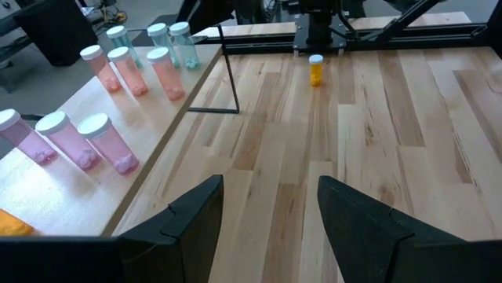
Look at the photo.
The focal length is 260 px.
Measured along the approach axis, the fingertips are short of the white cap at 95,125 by 0.11 m.
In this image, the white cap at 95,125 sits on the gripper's left.
